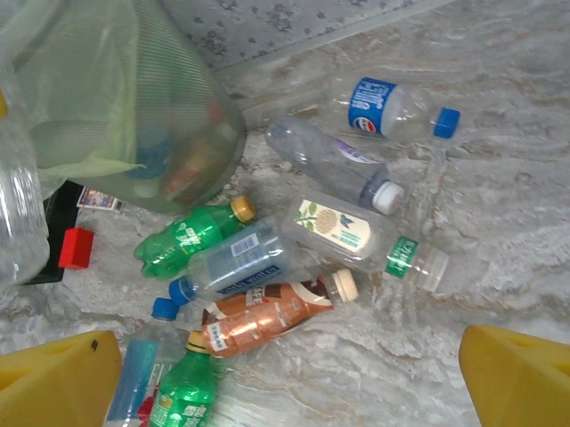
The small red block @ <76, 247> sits 53.2 cm from the camera.
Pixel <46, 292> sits 56.4 cm from the camera.
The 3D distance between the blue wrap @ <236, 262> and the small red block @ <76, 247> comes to 31.2 cm.
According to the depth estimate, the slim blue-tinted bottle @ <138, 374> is 39.3 cm from the camera.
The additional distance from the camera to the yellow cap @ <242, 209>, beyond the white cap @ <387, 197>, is 6.4 cm.
